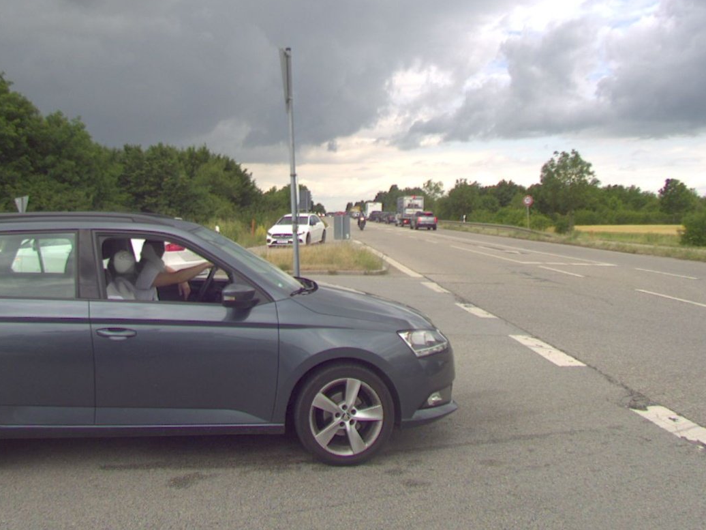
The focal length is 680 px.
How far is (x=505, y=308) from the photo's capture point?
35.8 feet

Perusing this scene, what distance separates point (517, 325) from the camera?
9142 mm

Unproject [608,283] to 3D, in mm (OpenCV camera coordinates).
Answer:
(5464, 353, 15476)

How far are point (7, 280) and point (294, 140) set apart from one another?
13.2 feet

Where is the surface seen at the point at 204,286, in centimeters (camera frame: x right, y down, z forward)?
(-114, 16, 512)

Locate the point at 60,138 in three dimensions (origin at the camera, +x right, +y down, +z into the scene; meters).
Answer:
(-15.94, -6.66, 35.26)

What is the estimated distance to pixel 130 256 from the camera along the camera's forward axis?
13.5 feet

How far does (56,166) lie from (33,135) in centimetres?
204

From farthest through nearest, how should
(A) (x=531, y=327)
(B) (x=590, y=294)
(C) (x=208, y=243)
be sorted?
(B) (x=590, y=294) > (A) (x=531, y=327) > (C) (x=208, y=243)

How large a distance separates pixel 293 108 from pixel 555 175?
4911 cm

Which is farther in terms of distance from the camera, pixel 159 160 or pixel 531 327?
pixel 159 160

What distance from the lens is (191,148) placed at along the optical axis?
56.8 m

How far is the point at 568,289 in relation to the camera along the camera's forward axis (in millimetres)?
13999

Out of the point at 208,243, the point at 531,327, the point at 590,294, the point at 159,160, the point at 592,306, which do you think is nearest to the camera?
the point at 208,243

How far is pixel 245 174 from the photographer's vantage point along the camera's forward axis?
58541mm

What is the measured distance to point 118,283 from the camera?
4072 mm

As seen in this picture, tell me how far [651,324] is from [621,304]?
2.18 meters

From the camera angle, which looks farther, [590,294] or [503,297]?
[590,294]

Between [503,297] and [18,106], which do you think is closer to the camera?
[503,297]

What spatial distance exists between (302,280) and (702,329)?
6.87 meters

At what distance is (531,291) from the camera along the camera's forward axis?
13.4 metres

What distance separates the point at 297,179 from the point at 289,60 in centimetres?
138

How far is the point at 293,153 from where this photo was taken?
8013 millimetres
